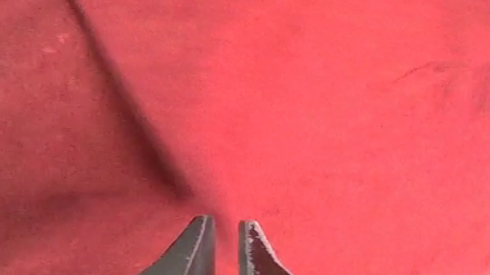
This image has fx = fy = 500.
**Question:** Looking down the gripper's axis, how far ahead of the tips is the cloth at pixel (106, 38)? I need it in mm. Roughly is fine.
**Answer:** 48 mm.

**Question:** teleop check: sideways distance from claw to the cloth at pixel (106, 38)? I need it in mm. Roughly is fine.
**Answer:** Left: 37 mm.

